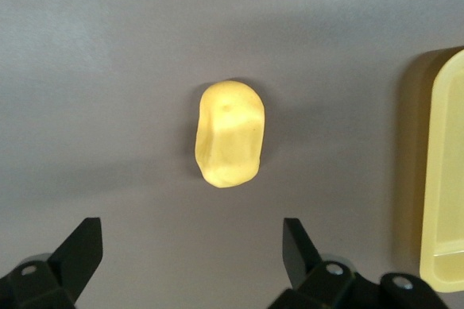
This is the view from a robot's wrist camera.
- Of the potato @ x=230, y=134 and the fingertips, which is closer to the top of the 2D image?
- The potato @ x=230, y=134 is closer to the top edge than the fingertips.
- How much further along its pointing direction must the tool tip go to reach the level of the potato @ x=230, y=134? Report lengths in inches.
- I'd say 3.4 in.
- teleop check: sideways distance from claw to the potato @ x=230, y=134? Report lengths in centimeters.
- 2.4 cm to the right.
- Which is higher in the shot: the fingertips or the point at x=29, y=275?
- In the shot, the fingertips appear higher than the point at x=29, y=275.
